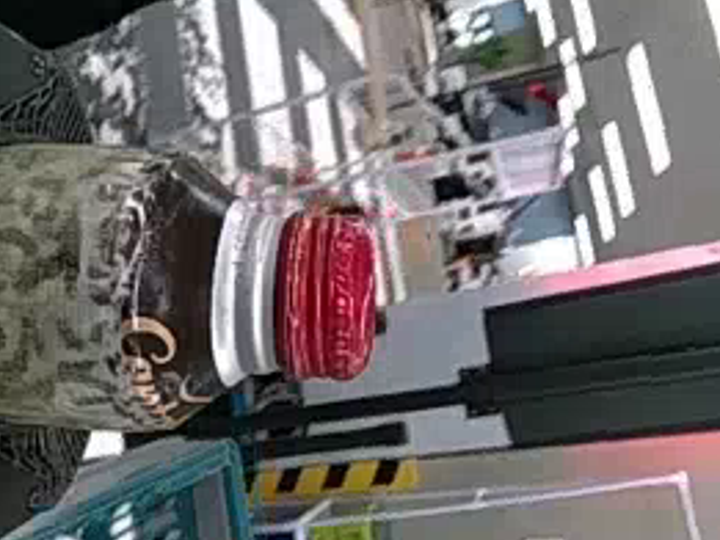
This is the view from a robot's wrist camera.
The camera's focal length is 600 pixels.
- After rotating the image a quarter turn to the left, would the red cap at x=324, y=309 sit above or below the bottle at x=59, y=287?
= above
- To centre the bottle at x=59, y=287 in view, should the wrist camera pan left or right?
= left
